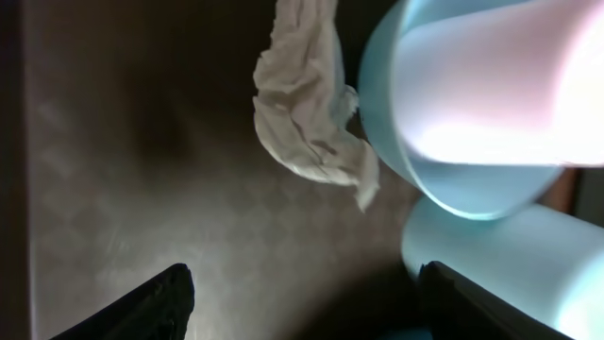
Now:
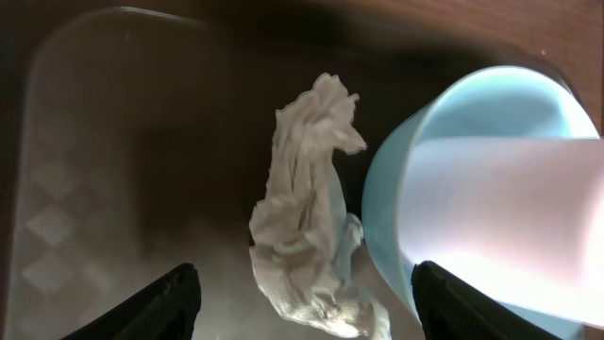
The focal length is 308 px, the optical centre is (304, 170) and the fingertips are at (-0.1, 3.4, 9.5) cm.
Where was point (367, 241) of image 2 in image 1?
[362, 112]
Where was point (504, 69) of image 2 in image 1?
out of view
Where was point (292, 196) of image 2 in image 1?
[298, 32]
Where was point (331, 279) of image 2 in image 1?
[329, 121]
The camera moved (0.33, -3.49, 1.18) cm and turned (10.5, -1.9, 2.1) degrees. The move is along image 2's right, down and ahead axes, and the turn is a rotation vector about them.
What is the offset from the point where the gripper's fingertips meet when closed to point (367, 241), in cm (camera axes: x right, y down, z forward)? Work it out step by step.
In image 1: (362, 112)
Lens distortion: small
Without the rotation = (362, 112) rotated by (-10.5, 1.9, -2.1) degrees = (370, 167)
Parallax in y = 167 - 241 = -74 px
Pixels from centre = 167 - 170 = -3 px
Depth = (focal length · move down - pixels from centre · move ahead) / parallax = (308 · (-3.49) - (-3) · 1.18) / (-74) = (-1074.92 - (-3.54)) / (-74) = -1071.38 / (-74) = 14.5 cm
Right of the camera = (x - centre x) · depth / focal length = (367 - 304) · 14.5 / 308 = 3.0 cm
Down from the camera = (y - centre y) · depth / focal length = (241 - 170) · 14.5 / 308 = 3.3 cm
Offset = (right, down, depth) - fingertips = (3.0, 3.3, 14.5) - (-0.1, 3.4, 9.5) = (3.1, -0.1, 5.0) cm
Between the fingers? no
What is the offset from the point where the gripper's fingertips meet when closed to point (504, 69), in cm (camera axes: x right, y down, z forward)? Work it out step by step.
In image 1: out of view, so can't triangulate
Estimated depth ≈ 11.9 cm
Right of the camera = (x - centre x) · depth / focal length = (504 - 304) · 11.9 / 308 = 7.7 cm
Down from the camera = (y - centre y) · depth / focal length = (69 - 170) · 11.9 / 308 = -3.9 cm
Offset = (right, down, depth) - fingertips = (7.7, -3.9, 11.9) - (-0.1, 3.4, 9.5) = (7.8, -7.3, 2.4) cm
Between the fingers? no
